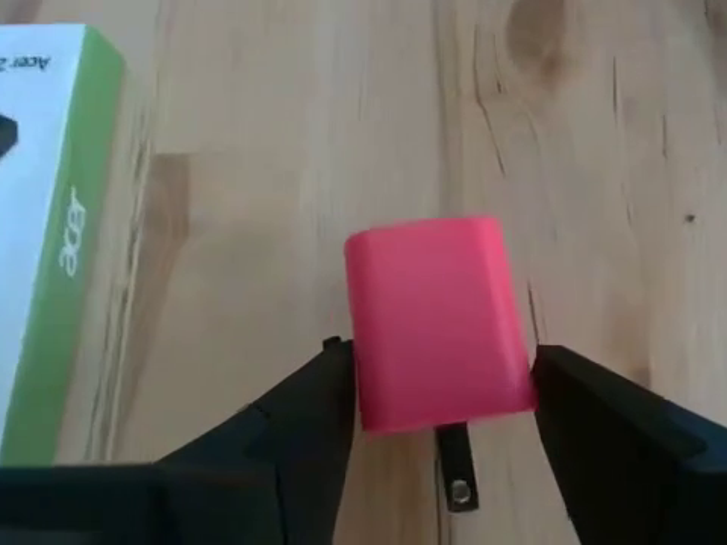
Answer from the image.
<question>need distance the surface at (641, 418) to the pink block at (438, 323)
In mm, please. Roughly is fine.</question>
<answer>38mm.</answer>
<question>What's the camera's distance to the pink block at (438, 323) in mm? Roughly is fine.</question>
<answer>93mm.</answer>
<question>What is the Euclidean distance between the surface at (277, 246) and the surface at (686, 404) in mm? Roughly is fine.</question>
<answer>104mm.</answer>
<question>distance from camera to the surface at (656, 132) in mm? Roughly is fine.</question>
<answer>119mm.</answer>
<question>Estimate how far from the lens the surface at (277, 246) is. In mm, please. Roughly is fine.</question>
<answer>128mm.</answer>
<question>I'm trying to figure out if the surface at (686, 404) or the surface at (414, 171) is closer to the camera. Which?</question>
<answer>The surface at (686, 404).</answer>
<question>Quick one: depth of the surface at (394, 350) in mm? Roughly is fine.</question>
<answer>93mm.</answer>
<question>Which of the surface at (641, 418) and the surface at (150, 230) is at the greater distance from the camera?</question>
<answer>The surface at (150, 230).</answer>
